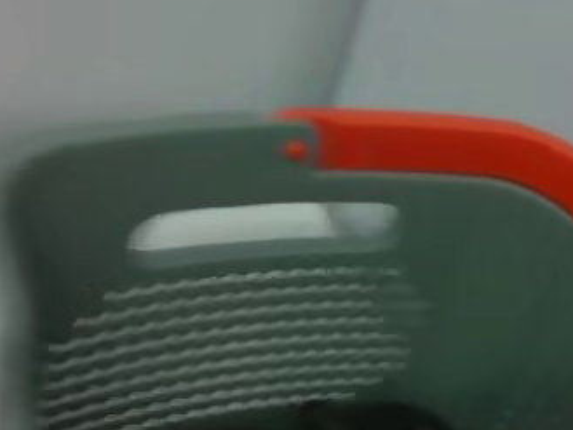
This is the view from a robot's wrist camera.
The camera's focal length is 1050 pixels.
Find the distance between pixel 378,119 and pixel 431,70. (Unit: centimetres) Approximately 19.3 cm
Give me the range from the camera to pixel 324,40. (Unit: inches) Approximately 25.9 in
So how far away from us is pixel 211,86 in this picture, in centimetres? Approximately 65.2 cm
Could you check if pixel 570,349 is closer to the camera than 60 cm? Yes
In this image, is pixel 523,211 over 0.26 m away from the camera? Yes
